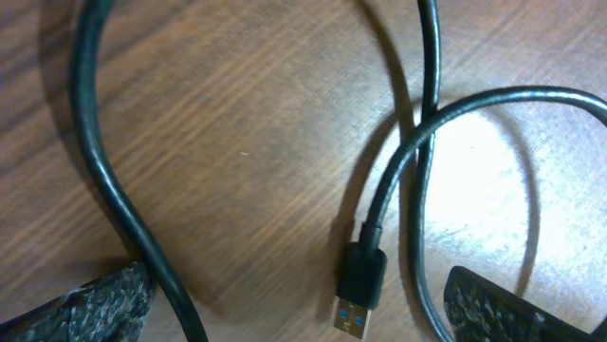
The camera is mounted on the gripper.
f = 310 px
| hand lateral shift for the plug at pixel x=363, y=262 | right: 2 cm |
